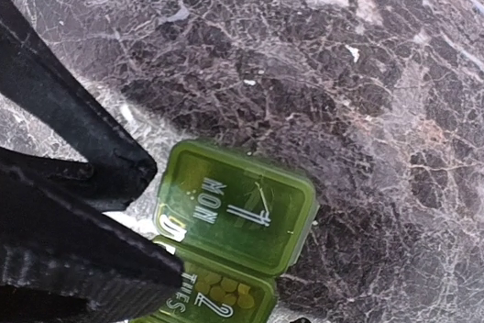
**Question:** Report the longest visible dimension of the lid at pixel (244,210).
a) 4.2 centimeters b) 1.9 centimeters c) 0.9 centimeters d) 9.1 centimeters
**Answer:** a

**Question:** Does the lid at pixel (244,210) measure less than 4 centimeters from side to side?
a) No b) Yes
**Answer:** b

